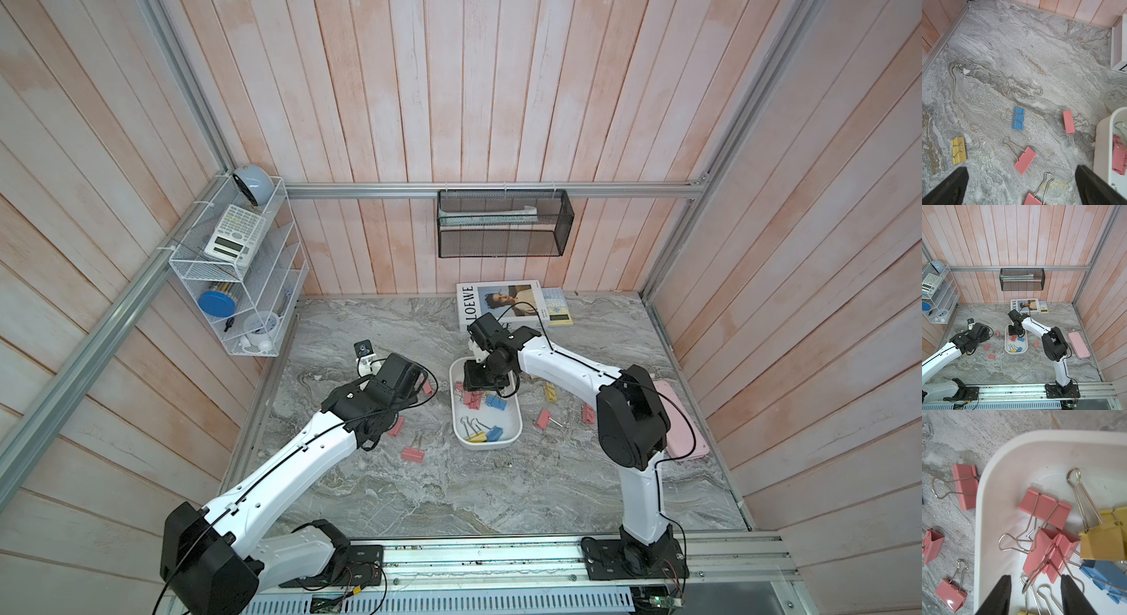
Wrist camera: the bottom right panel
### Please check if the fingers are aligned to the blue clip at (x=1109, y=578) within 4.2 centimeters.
No.

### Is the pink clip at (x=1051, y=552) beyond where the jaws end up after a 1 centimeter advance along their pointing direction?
Yes.

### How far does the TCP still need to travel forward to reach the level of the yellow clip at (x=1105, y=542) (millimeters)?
19

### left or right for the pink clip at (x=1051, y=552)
right

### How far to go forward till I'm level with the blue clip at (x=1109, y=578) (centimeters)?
1.9

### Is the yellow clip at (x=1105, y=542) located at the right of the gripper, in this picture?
Yes.

